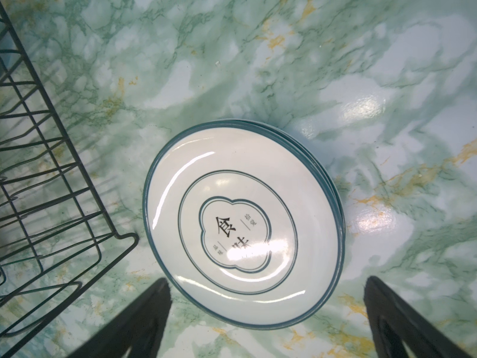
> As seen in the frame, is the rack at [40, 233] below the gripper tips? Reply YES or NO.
NO.
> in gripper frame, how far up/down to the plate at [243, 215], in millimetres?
Down: 22 millimetres.
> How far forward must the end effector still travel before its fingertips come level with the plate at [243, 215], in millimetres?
80 millimetres.
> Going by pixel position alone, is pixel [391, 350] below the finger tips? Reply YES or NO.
YES.
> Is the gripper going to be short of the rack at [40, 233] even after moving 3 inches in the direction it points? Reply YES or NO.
YES.
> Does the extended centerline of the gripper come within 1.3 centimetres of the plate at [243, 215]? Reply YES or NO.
NO.
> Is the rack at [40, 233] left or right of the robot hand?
Left.
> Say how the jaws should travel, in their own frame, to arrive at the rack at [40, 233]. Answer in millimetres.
Left: 348 millimetres / down: 128 millimetres / forward: 180 millimetres.
